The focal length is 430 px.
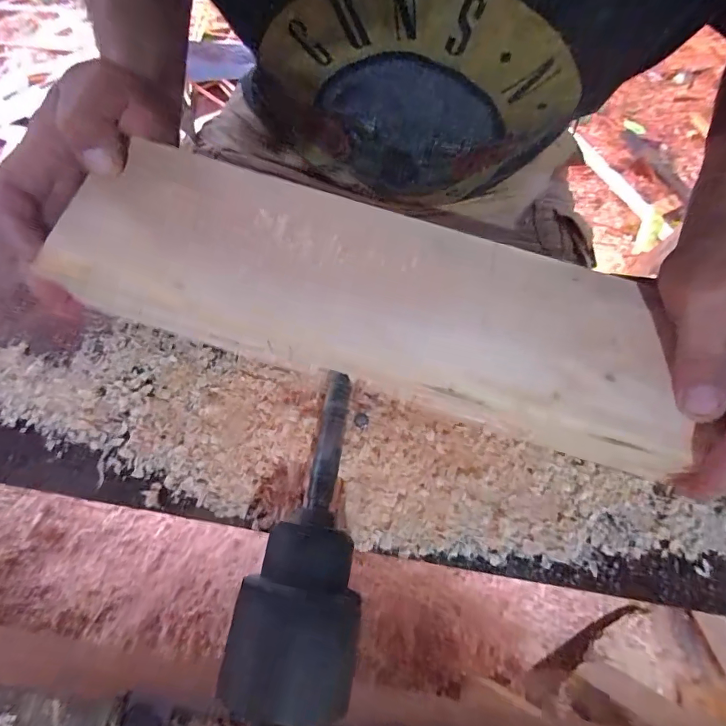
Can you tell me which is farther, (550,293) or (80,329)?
(80,329)

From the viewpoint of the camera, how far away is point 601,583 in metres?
0.261

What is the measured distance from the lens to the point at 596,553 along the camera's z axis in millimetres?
267

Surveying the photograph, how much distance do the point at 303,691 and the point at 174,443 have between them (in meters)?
0.166

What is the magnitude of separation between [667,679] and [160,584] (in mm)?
924

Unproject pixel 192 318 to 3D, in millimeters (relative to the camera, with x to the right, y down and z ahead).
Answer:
(-98, -25, 247)

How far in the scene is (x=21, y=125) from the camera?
1.301 meters

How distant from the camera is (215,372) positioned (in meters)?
0.306

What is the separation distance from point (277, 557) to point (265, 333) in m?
0.122

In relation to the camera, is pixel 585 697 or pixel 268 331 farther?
pixel 585 697

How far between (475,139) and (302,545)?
0.973 ft

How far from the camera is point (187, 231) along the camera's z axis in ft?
0.858

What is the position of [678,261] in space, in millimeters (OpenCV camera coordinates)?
(193, -62, 262)

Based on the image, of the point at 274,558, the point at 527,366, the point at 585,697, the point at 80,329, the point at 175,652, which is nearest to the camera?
the point at 274,558

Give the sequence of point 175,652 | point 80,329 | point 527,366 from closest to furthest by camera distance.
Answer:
point 527,366
point 80,329
point 175,652

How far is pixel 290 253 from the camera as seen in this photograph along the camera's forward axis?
25.9 cm

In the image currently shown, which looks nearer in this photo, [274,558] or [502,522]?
[274,558]

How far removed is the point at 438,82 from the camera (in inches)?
10.59

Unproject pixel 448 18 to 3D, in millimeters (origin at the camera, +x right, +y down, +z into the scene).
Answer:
(47, -188, 234)

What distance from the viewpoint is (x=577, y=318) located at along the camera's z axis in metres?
0.259

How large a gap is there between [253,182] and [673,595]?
1.181ft

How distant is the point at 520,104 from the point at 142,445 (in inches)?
13.03

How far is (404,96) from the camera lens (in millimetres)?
289
